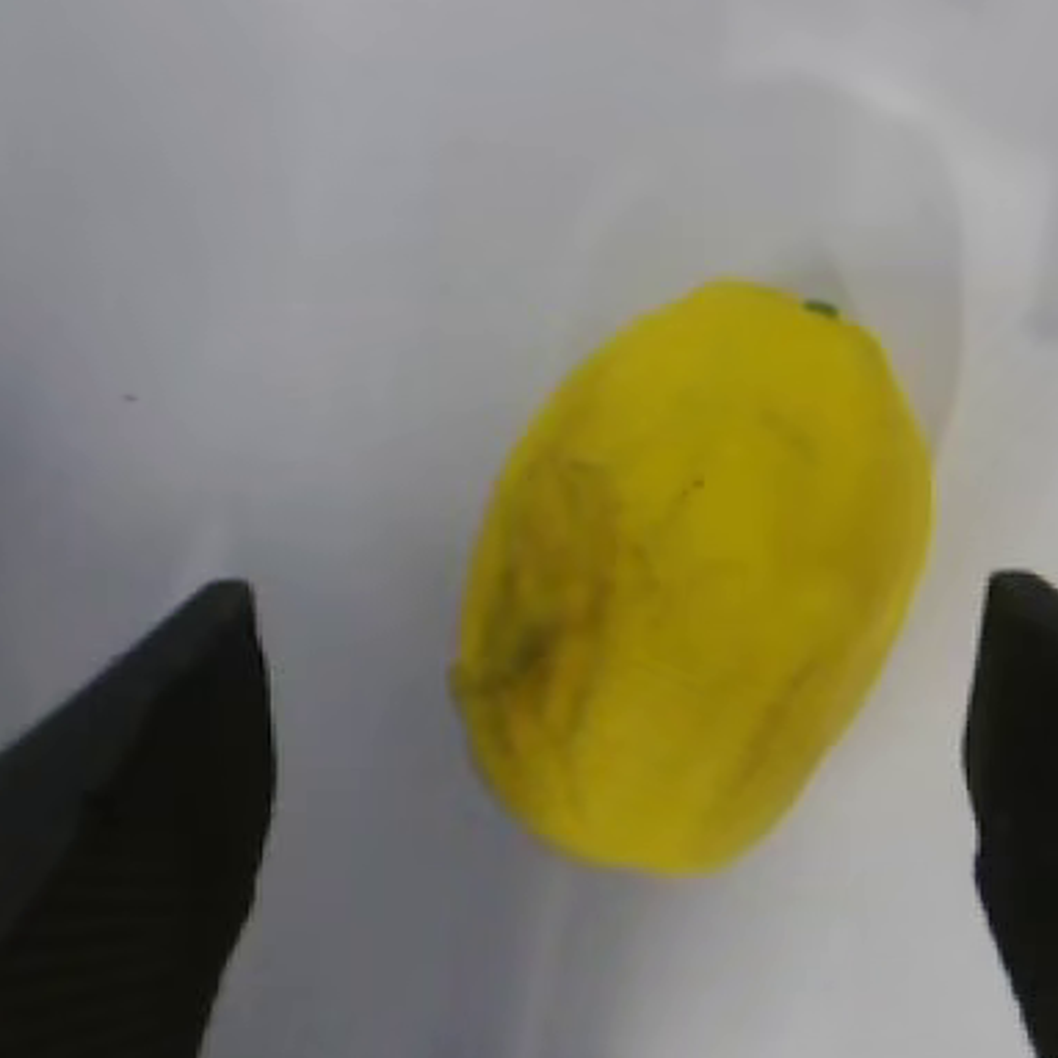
**Question:** Give an estimate of the overall length of the yellow lemon seen at (700, 553). I need it in meters. Reply in plain English.
**Answer:** The estimated length of the yellow lemon seen at (700, 553) is 0.07 m.

**Question:** Does the yellow lemon seen at (700, 553) measure wider than 0.07 m across? (yes/no)
**Answer:** No.

**Question:** Depth of the yellow lemon seen at (700, 553) from the viewer? I need it in meters. Reply in plain English.
**Answer:** The camera sees the yellow lemon seen at (700, 553) at a depth of 0.14 m.

